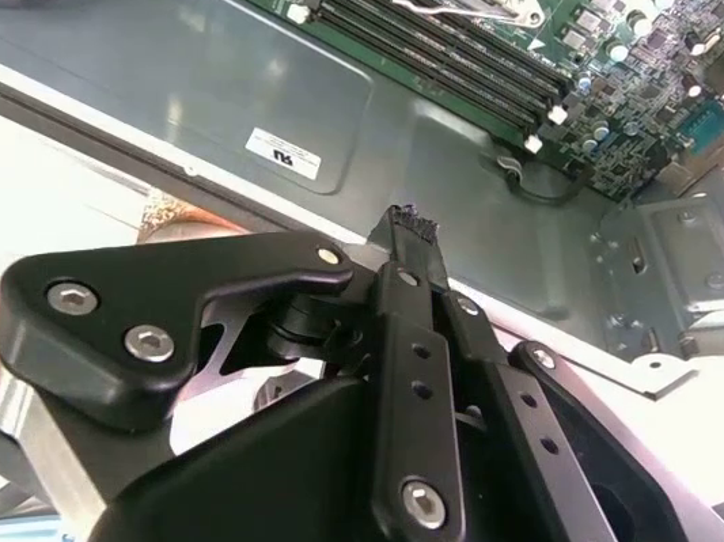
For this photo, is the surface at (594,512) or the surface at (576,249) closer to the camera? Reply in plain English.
Comparing the surface at (594,512) and the surface at (576,249), the smaller distance from the camera belongs to the surface at (594,512).

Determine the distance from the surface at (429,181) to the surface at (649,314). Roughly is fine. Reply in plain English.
The straight-line distance between the surface at (429,181) and the surface at (649,314) is 0.11 metres.

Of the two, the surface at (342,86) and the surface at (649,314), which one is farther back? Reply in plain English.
Checking the surface at (342,86) against the surface at (649,314), the farther from the camera turns out to be the surface at (342,86).

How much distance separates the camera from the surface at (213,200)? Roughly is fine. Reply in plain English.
The surface at (213,200) is at a depth of 0.18 metres.

